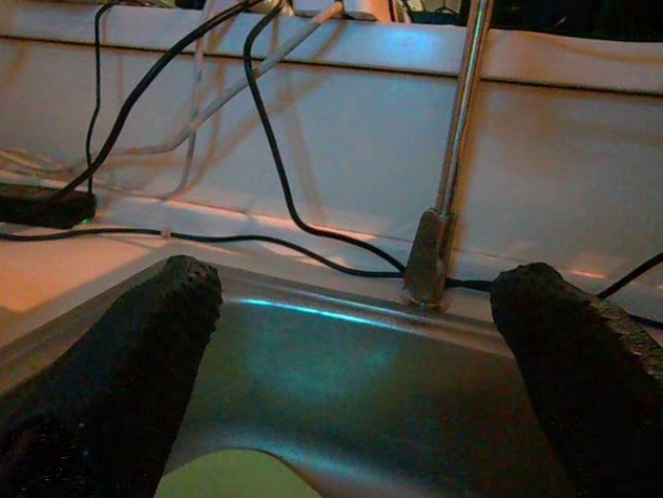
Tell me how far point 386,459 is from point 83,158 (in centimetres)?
46.3

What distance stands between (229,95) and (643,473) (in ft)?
1.20

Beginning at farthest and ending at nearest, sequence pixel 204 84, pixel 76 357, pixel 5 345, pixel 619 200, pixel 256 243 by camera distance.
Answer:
pixel 256 243, pixel 204 84, pixel 619 200, pixel 5 345, pixel 76 357

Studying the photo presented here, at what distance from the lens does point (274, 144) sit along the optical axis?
0.35 meters

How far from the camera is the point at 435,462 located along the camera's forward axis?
1.208 ft

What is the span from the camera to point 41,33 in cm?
44.4

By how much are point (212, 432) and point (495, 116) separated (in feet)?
1.26

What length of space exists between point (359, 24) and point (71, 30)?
0.31m

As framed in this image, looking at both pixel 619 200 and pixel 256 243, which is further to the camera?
pixel 256 243

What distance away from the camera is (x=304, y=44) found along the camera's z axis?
36.8 cm

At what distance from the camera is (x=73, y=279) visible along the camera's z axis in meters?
0.38

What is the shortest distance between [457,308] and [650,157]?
0.20 m

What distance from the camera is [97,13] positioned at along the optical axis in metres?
0.41

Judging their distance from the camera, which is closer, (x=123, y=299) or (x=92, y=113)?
(x=123, y=299)

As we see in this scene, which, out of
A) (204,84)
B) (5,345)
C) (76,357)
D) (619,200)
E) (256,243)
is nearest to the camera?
(76,357)

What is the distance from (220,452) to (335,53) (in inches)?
15.04

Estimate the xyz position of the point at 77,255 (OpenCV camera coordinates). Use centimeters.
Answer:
(-25.7, 0.7, 42.4)

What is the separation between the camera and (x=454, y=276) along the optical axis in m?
0.42

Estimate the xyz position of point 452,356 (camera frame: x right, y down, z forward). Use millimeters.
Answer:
(99, 88, 344)

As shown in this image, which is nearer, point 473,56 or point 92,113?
point 473,56

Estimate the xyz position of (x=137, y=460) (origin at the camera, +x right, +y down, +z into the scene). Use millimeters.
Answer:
(-30, 33, 65)

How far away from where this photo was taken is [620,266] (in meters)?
0.38

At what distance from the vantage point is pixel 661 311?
376 mm
